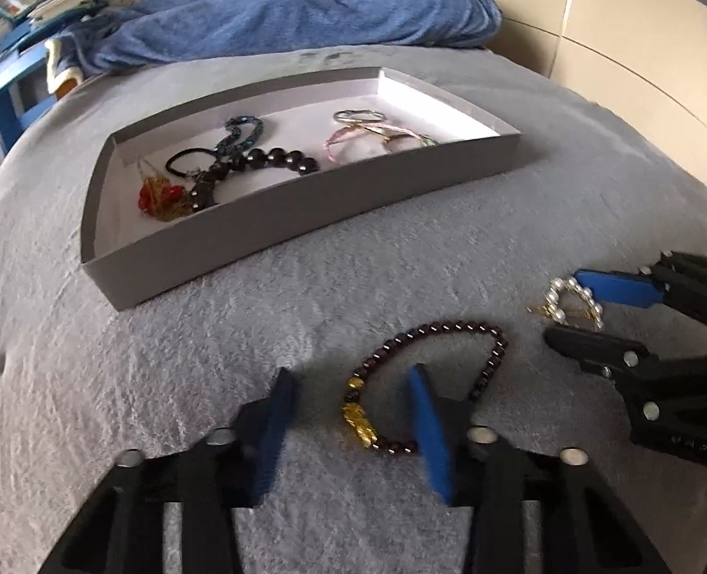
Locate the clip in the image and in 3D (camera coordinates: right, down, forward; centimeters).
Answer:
[575,300], at (12.2, 0.6, 14.6)

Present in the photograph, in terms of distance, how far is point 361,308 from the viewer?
139 mm

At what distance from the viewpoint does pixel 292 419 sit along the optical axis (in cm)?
10.5

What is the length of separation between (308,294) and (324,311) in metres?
0.012

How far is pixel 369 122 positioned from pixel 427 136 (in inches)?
2.12

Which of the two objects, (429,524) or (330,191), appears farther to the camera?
(330,191)

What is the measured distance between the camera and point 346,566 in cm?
7.3

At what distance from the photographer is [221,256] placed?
5.63 inches

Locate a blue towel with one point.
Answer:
(302,12)

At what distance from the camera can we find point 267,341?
126 millimetres

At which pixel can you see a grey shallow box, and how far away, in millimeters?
(302, 209), 150 millimeters

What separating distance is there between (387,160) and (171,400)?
0.491 feet

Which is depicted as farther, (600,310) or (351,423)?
(600,310)

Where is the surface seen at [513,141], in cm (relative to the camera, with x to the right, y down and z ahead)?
(12.0, -11.1, 20.2)

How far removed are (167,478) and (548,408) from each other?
13.7 cm

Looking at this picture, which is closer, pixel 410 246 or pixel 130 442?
pixel 130 442

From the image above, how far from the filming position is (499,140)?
7.59 inches

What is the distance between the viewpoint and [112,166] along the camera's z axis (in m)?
0.188

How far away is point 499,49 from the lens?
1237 mm

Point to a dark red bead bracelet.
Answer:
[458,365]

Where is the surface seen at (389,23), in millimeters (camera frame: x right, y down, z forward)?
(101, -749, 676)

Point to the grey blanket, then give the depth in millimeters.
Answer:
(146, 396), 106 millimeters
